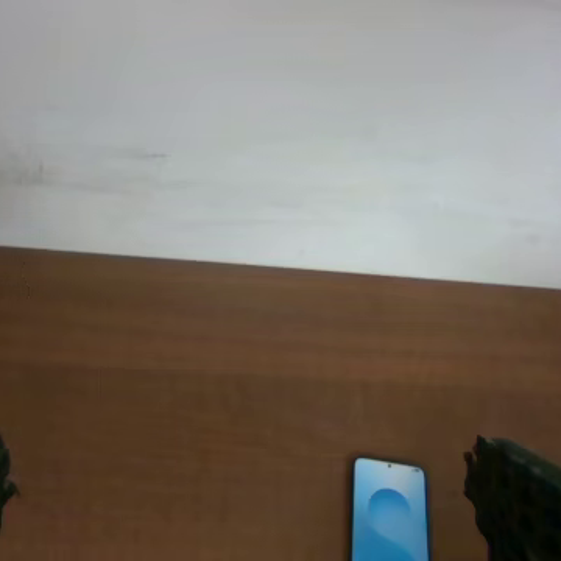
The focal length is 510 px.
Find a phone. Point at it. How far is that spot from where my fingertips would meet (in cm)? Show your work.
Where the fingertips would meet: pixel (242, 461), depth ≈ 9.5 cm
Phone: pixel (390, 483), depth ≈ 51.1 cm
Forward = object depth - fingertip depth = 51.1 - 9.5 = 41.6 cm
Right of the fingertips ≈ 14.5 cm
Down from the fingertips ≈ 17.1 cm
Straight-line distance = sqrt(forward^2 + right^2 + down^2) = sqrt(41.6^2 + 14.5^2 + 17.1^2) = 47.3 cm
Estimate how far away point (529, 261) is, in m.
0.64
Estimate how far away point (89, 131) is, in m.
0.48
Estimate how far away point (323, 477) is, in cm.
51.6
